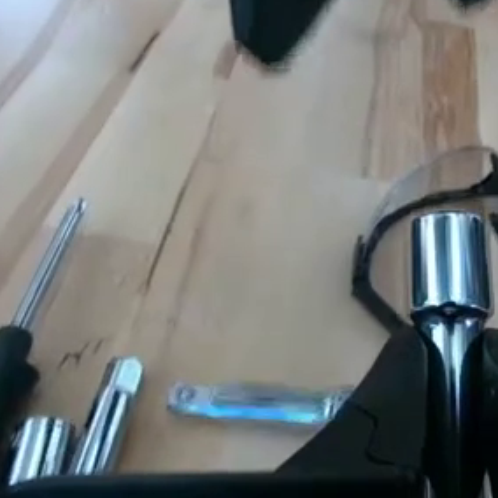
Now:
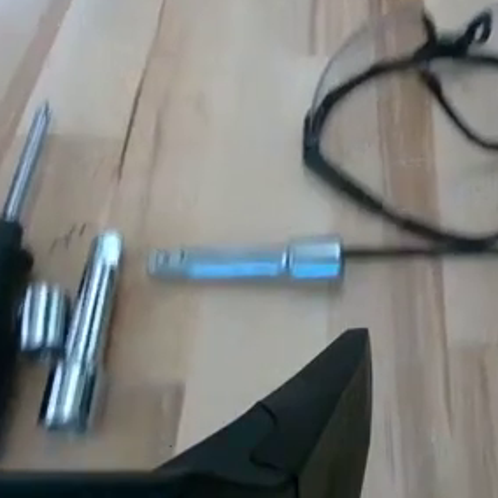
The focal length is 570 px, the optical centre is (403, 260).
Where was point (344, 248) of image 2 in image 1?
hidden
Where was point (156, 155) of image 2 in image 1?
[192, 267]
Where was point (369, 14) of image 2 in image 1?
[423, 141]
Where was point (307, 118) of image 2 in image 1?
[360, 244]
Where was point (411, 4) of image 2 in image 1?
[466, 134]
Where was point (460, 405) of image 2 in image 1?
out of view
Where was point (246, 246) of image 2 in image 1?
[281, 383]
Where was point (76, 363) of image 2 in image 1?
out of view
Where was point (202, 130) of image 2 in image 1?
[244, 244]
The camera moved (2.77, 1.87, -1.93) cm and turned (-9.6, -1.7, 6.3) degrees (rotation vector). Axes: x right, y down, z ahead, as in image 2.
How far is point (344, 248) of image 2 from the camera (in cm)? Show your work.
In image 1: hidden, so can't triangulate
Depth ≈ 22.3 cm
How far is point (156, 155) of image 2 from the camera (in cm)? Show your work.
In image 1: (192, 267)
Lens distortion: small
Without the rotation = (192, 267) rotated by (9.6, 1.7, -6.3) degrees = (206, 194)
Disparity in x = 206 − 156 = 50 px
Pixels from centre = 206 − 403 = -197 px
Depth = (focal length × move right − pixels from centre × move ahead) / disparity = (570 × 2.77 − (-197) × (-1.93)) / 50 = (1578.9 − 380.21) / 50 = 1198.69 / 50 = 24.0 cm
